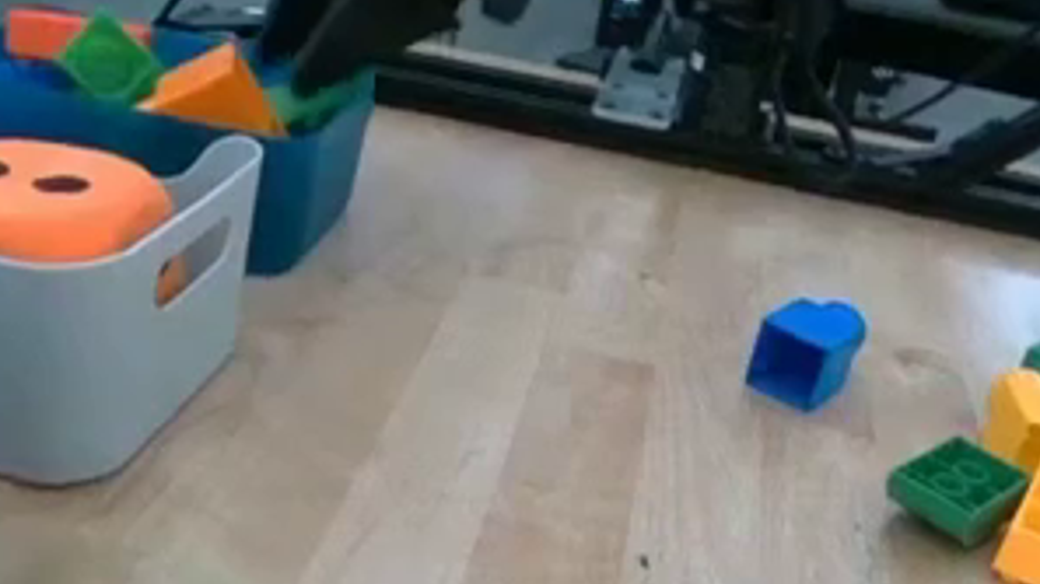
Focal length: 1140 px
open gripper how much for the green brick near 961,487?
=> 4 cm
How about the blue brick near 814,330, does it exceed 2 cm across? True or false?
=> True
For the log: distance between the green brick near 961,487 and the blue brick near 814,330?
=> 9 cm
